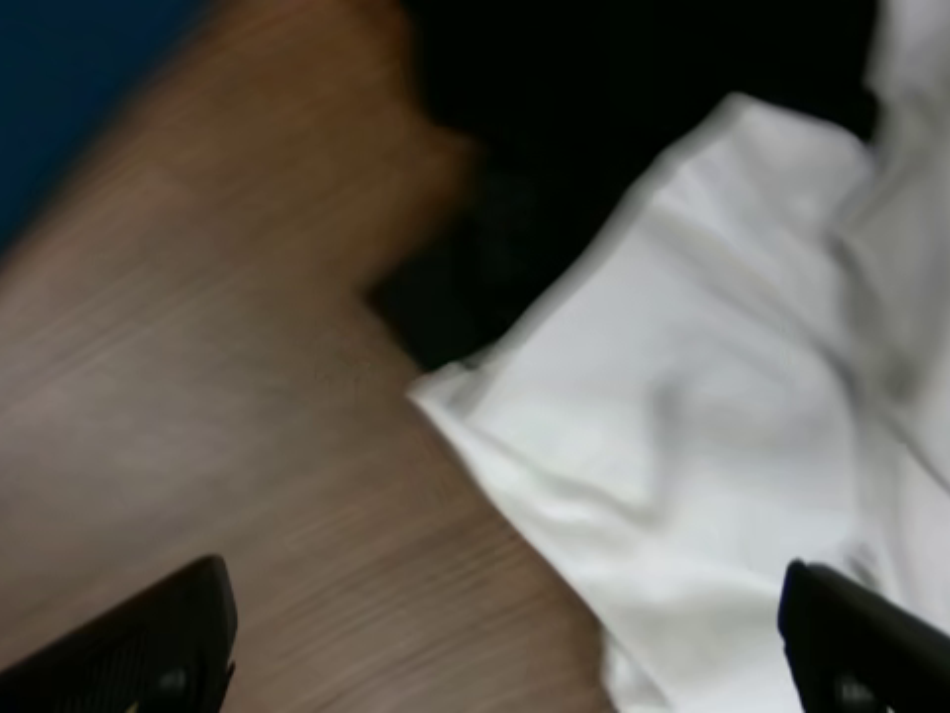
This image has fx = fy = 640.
Report the dark blue fabric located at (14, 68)'s offset above or below the gripper's aim line in the tool frame. [millimetres]
70 up
Advance the TCP 52 mm along its approach direction: would it remain short of the dark blue fabric? Yes or no?
yes
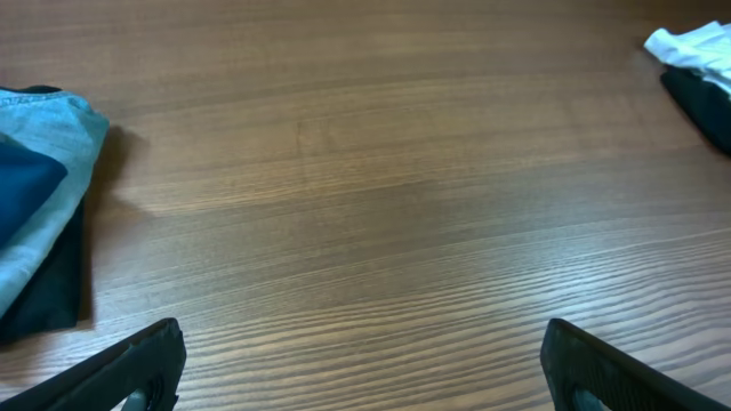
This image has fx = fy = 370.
Advance the TCP 300 mm along its approach direction: would it remain short of the dark blue fabric located at (31, 172)? Yes or no?
no
